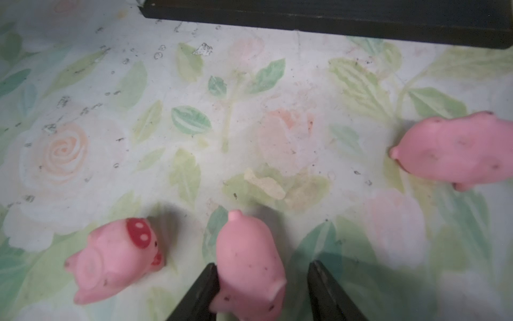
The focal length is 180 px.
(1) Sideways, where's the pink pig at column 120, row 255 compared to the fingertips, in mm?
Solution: 65 mm left or so.
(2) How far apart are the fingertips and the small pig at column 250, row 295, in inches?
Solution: Looks like 0.8 in.
